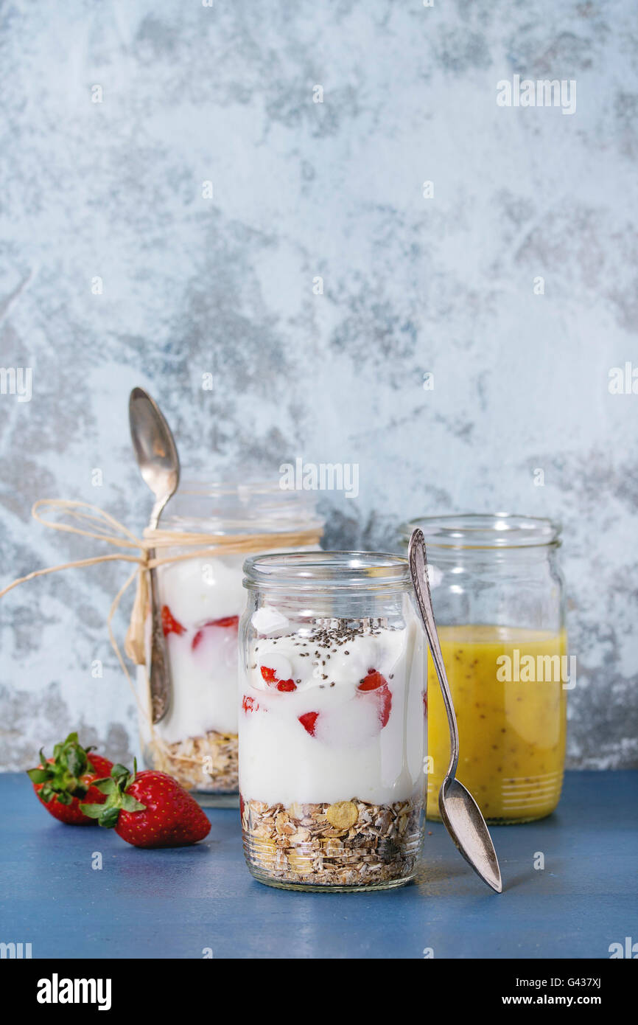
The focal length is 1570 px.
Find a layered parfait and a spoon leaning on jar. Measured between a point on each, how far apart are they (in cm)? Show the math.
Layered parfait: at (214, 622), depth ≈ 66.0 cm
Spoon leaning on jar: at (451, 787), depth ≈ 58.4 cm
Offset across the image ≈ 10.9 cm
Depth offset = 66.0 - 58.4 = 7.6 cm
Distance = √(offset across the image² + depth offset²) = √(10.9² + 7.6²) = 13.3 cm
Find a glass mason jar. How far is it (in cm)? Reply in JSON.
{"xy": [332, 720], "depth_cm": 55.4}
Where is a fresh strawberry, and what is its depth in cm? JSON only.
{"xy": [149, 809], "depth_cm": 59.9}
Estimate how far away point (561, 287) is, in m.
0.721
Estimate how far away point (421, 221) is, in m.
0.717
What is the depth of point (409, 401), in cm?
72.1
